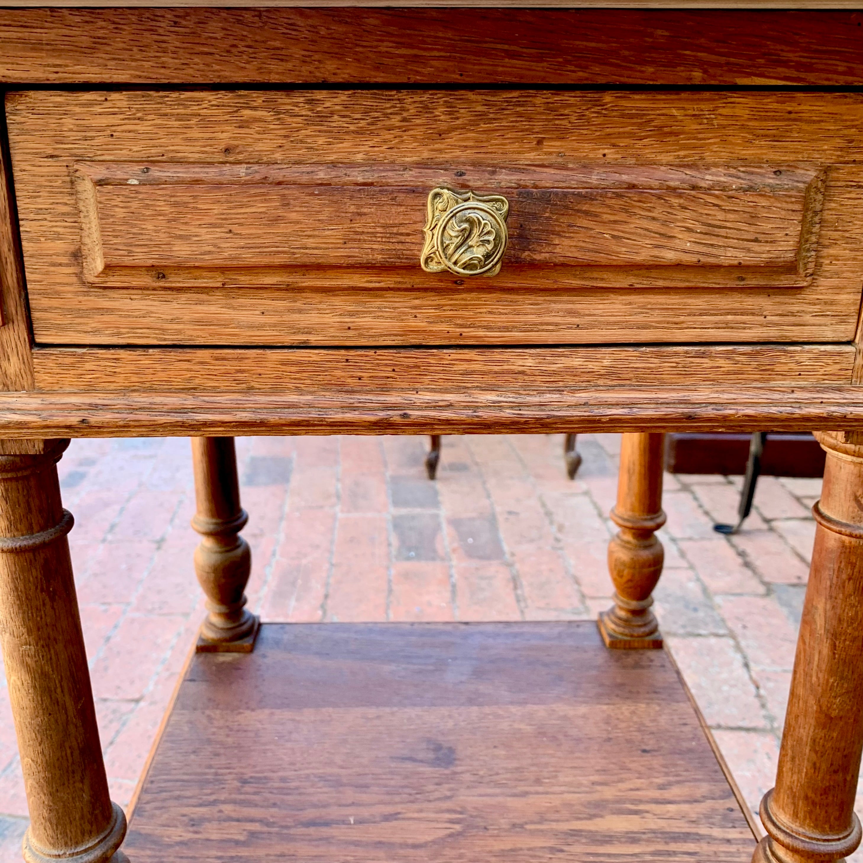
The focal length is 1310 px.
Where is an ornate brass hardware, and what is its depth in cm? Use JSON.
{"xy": [464, 233], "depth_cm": 52.5}
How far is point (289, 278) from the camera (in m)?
0.538
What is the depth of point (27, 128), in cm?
51.3
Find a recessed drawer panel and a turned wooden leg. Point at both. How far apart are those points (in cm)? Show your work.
Recessed drawer panel: pixel (394, 219), depth ≈ 53.0 cm
Turned wooden leg: pixel (636, 544), depth ≈ 92.5 cm
Offset in the image plane ≈ 23.0 cm
Depth offset = 92.5 - 53.0 = 39.5 cm
Total distance = √(offset in the image plane² + depth offset²) = √(23.0² + 39.5²) = 45.7 cm
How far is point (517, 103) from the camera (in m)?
0.518
